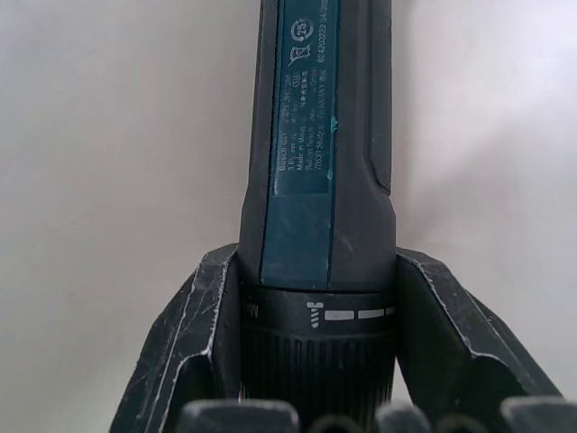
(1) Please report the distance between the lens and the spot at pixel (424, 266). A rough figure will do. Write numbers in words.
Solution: Seventy-five millimetres
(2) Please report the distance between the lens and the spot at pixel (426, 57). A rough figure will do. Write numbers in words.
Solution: One hundred eight millimetres
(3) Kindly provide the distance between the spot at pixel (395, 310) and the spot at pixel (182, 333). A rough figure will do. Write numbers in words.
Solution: Forty-six millimetres
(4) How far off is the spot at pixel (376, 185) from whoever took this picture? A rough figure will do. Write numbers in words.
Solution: Seventy-five millimetres
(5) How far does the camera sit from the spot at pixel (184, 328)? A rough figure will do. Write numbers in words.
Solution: Sixty-two millimetres
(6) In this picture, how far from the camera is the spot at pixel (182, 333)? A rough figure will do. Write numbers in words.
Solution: Sixty-one millimetres
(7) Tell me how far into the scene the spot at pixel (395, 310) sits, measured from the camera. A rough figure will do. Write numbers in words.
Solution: Seventy-nine millimetres
